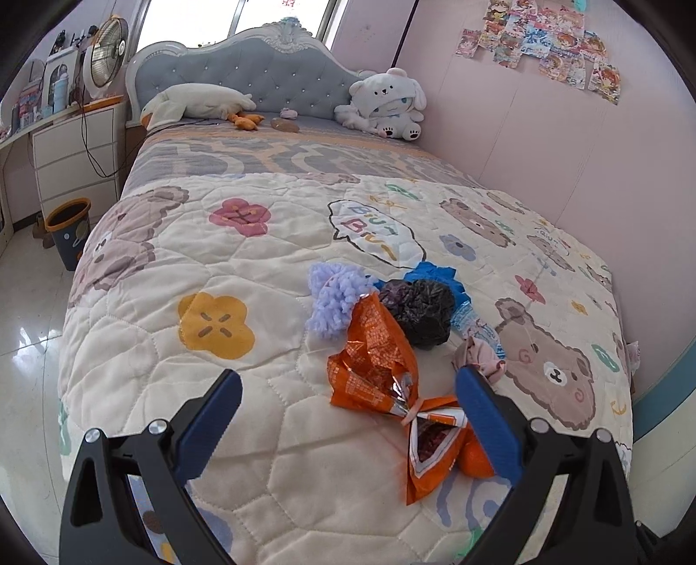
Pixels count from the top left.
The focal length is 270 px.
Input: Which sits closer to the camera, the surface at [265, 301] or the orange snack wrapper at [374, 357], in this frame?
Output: It looks like the orange snack wrapper at [374, 357] is nearer.
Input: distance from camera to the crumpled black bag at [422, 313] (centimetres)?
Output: That's 21.6 centimetres.
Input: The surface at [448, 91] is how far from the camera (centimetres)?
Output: Its depth is about 146.1 centimetres.
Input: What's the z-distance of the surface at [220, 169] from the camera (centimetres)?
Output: That's 50.0 centimetres.
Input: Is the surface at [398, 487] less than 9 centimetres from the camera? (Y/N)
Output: N
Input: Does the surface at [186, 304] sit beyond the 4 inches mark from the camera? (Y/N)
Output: Y
